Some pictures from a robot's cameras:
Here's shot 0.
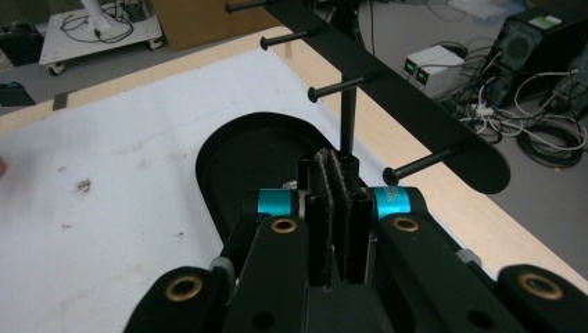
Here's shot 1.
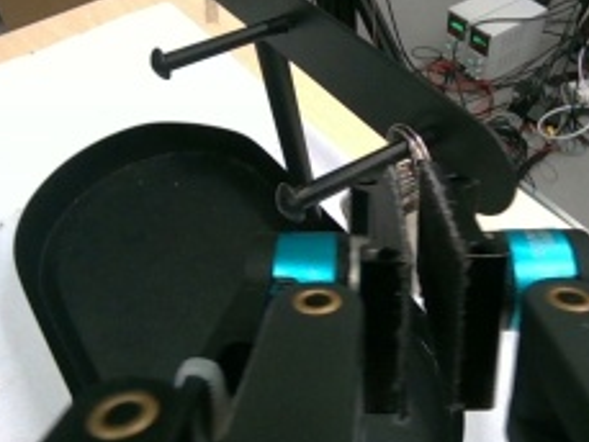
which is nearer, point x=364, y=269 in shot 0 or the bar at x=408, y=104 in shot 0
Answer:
Point x=364, y=269 in shot 0
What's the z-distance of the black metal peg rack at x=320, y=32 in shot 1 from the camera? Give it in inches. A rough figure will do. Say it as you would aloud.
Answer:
Six inches
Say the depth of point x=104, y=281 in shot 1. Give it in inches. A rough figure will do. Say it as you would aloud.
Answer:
Thirteen inches
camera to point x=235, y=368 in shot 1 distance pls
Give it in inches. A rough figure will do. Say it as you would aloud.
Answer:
Three inches
